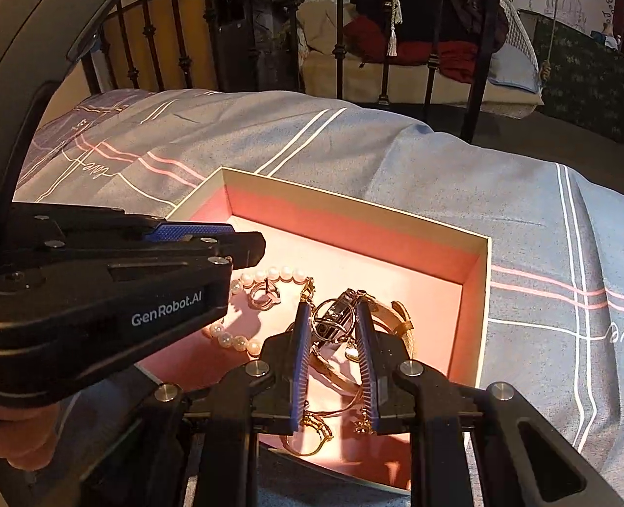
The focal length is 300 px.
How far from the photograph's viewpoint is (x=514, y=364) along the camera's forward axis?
14.9 cm

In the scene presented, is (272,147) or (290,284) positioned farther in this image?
(272,147)

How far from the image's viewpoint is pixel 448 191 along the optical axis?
0.252 metres

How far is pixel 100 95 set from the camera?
0.585m

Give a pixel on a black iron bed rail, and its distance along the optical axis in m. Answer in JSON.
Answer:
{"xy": [484, 39], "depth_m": 0.467}

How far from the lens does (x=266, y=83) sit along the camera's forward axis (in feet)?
5.336

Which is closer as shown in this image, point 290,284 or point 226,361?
point 226,361

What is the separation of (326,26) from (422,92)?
1.821 feet

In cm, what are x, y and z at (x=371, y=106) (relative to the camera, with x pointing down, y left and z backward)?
(-57.8, -22.9, -107.2)

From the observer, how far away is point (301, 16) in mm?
1065

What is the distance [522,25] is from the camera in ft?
2.989

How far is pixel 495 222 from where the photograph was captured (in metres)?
0.224

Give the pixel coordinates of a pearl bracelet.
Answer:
(273, 273)

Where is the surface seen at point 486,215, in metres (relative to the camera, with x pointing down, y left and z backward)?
(-0.032, -0.152, -0.230)

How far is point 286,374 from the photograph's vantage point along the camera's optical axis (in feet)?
0.262

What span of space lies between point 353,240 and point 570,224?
223mm

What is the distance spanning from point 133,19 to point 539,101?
1.508 meters

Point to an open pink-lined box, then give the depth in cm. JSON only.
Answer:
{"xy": [474, 289], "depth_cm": 15.9}

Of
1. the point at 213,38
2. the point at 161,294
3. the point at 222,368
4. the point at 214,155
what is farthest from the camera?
the point at 213,38

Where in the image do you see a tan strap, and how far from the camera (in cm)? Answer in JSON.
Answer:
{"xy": [398, 316], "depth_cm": 16.4}

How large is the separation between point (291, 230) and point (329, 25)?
4.327 ft
